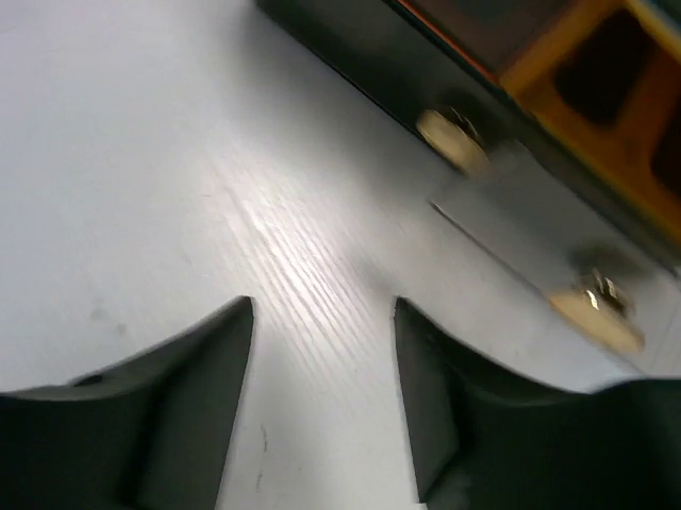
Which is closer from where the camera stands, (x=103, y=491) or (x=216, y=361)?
(x=103, y=491)

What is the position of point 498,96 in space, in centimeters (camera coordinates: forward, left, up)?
(22.6, -8.6, 9.0)

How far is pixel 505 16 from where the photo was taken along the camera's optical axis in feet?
0.629

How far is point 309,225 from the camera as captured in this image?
272 millimetres

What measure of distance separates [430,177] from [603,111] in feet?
0.368

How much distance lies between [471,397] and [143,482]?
57 mm

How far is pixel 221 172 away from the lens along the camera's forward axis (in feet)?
0.861

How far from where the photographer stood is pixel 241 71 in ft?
0.910

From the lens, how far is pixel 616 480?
3.6 cm

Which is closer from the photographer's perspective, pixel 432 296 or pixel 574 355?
pixel 432 296

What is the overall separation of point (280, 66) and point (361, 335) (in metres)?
0.191

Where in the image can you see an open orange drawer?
(596, 64)

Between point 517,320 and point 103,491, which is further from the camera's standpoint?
point 517,320

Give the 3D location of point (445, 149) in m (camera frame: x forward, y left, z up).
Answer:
(0.263, -0.066, 0.071)

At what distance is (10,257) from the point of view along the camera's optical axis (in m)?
0.223

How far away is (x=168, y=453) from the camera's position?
0.250 ft

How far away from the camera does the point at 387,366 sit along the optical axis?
271 mm

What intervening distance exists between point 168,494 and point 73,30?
0.286 meters
